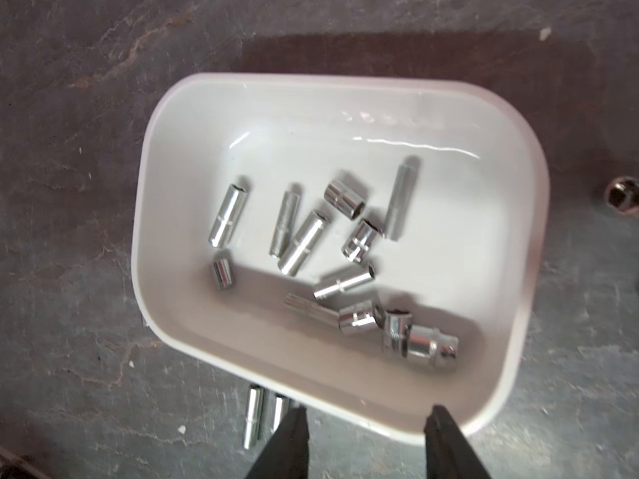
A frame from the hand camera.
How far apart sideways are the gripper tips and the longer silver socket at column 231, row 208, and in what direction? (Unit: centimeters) left: 10.7
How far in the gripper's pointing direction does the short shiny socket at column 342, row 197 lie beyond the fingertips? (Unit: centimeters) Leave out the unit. 16.3
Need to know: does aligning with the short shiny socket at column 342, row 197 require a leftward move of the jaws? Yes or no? Yes
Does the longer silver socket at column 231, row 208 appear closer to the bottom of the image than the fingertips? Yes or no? No
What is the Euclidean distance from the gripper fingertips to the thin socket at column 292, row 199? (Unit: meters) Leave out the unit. 0.187
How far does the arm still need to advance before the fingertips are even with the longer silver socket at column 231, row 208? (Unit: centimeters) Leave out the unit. 19.1
